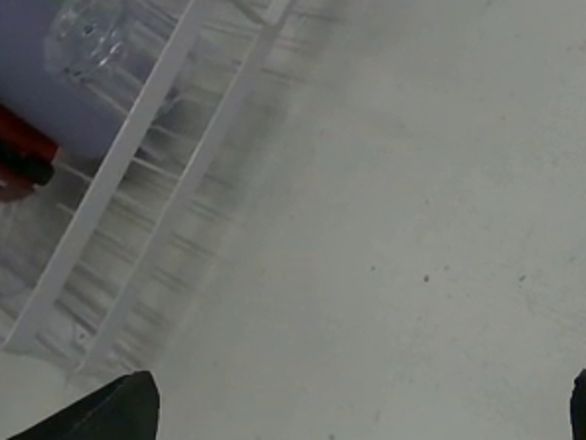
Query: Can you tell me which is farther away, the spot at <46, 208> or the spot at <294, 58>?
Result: The spot at <46, 208>
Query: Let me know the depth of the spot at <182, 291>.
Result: 51.7 cm
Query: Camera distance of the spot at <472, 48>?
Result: 45.3 cm
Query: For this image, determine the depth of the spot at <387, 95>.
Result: 47.8 cm
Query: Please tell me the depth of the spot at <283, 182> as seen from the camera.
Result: 50.1 cm
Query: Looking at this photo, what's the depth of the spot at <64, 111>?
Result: 53.3 cm
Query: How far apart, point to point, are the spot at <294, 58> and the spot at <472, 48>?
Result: 13.5 cm
